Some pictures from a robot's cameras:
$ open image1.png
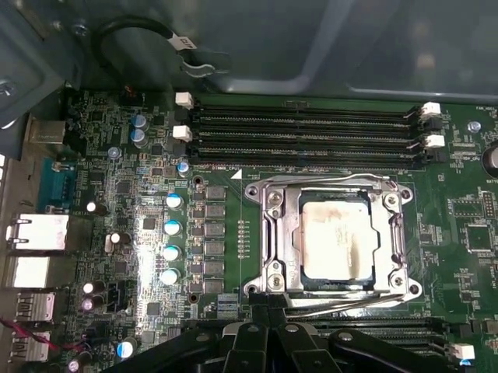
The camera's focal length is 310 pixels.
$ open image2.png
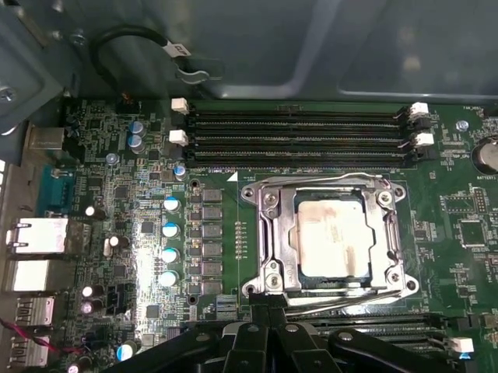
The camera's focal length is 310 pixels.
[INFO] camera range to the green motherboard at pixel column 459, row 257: 19 cm
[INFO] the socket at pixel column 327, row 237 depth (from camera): 18 cm
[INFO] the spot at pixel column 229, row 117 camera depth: 20 cm
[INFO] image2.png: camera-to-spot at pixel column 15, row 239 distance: 14 cm
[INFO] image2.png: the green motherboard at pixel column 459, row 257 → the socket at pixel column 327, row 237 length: 9 cm
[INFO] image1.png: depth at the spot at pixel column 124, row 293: 17 cm
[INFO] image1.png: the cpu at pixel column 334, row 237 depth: 17 cm
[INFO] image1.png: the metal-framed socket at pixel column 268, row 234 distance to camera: 18 cm
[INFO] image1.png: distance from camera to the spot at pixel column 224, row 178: 19 cm
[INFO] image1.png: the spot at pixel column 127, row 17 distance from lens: 13 cm
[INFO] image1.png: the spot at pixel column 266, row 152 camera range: 19 cm
